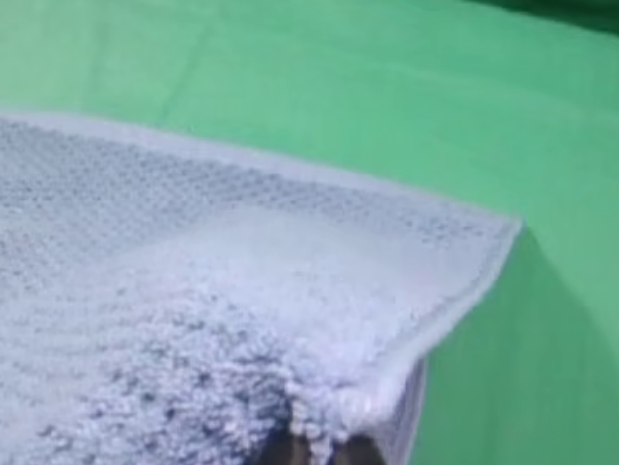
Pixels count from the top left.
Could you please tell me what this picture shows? It shows a close-up of a pale, textured cloth that looks like a towel, with one corner pointing out over a green surface.
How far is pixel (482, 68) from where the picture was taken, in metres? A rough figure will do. about 0.47 metres
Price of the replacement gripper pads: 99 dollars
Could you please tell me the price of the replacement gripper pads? The replacement gripper pads cost 99 dollars.
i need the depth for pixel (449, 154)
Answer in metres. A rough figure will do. about 0.45 metres
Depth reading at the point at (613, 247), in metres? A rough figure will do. about 0.41 metres
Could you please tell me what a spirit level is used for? A spirit level is used to check whether a surface is perfectly horizontal or vertical.
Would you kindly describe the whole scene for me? A pale bluish-white cloth with a fluffy, looped texture and a smooth hemmed edge fills the lower left of the view. Behind it is a bright green surface with faint creases, and a shadow falls to the right of the cloth. Something dark is partly visible at the bottom edge, and the image is somewhat blurry.
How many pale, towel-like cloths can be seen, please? Just one.
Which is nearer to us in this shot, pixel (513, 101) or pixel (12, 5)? pixel (513, 101)
